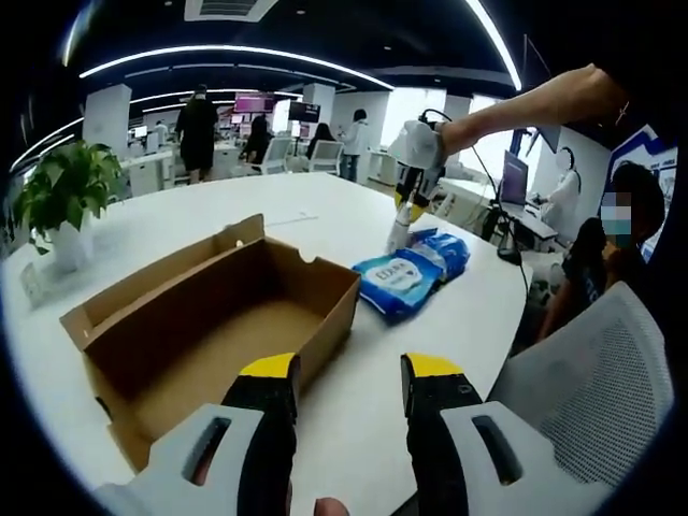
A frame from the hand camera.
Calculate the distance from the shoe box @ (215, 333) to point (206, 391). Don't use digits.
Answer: eighty-five millimetres
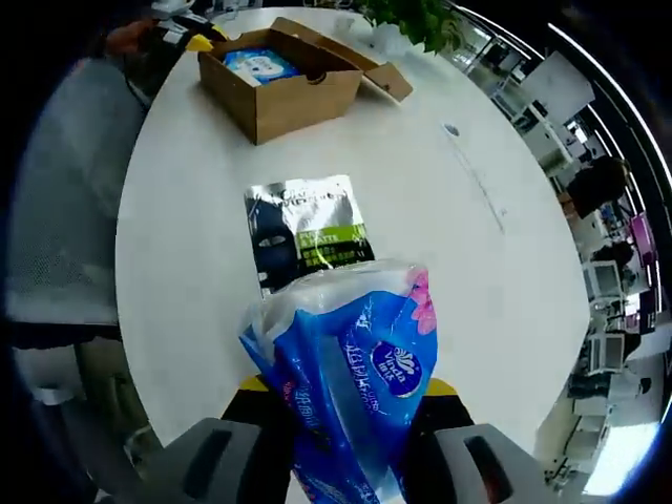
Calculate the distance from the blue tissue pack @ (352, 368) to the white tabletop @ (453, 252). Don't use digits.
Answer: two hundred sixty millimetres
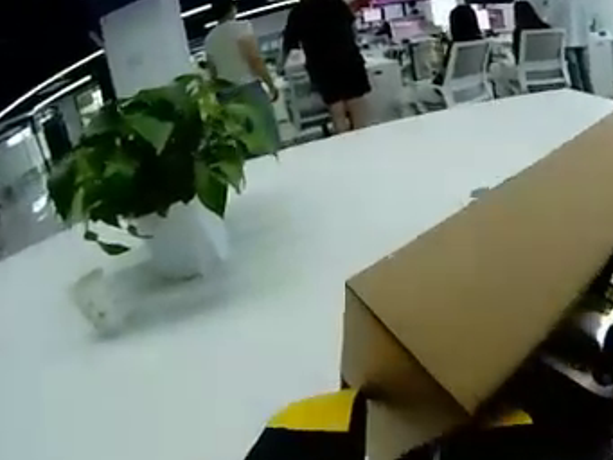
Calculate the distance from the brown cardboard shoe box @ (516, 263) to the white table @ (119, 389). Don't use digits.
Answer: four hundred eighty-one millimetres
